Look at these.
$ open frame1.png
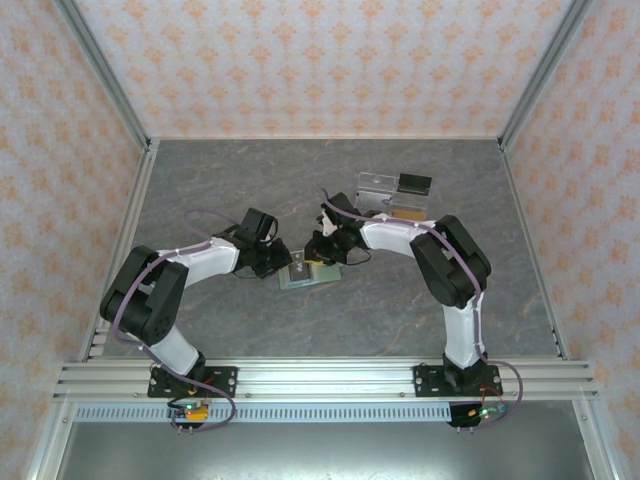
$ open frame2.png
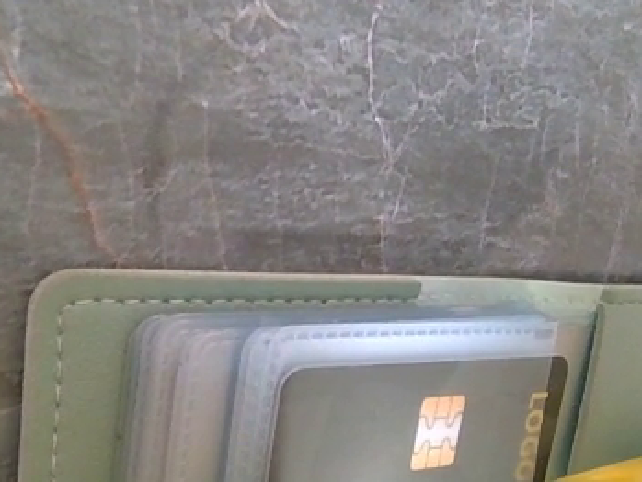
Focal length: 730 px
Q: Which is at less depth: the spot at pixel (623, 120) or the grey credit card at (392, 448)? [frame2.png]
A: The grey credit card at (392, 448).
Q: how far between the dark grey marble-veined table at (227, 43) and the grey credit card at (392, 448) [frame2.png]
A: ~6.0 cm.
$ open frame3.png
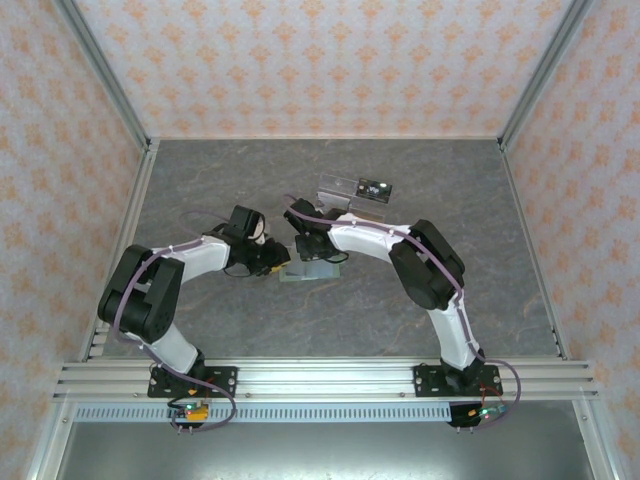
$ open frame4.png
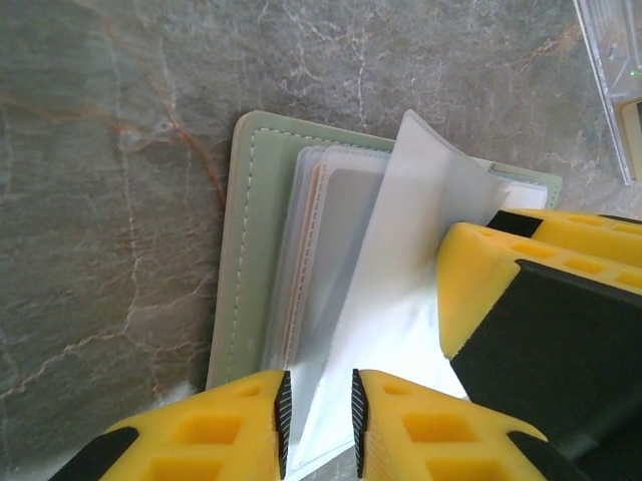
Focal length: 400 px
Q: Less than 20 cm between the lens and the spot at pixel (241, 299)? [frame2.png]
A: Yes.
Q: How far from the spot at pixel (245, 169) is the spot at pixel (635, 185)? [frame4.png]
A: ~29.2 cm.
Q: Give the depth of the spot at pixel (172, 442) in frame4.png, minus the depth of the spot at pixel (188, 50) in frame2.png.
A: -2.3 cm.
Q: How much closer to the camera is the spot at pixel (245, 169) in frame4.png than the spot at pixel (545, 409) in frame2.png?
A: 3.7 cm.
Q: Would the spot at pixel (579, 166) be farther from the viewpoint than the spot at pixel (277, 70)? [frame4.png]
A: Yes.
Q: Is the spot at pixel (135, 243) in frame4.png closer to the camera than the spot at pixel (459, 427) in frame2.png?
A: Yes.
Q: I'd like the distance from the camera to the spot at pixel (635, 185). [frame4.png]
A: ~26.3 cm.
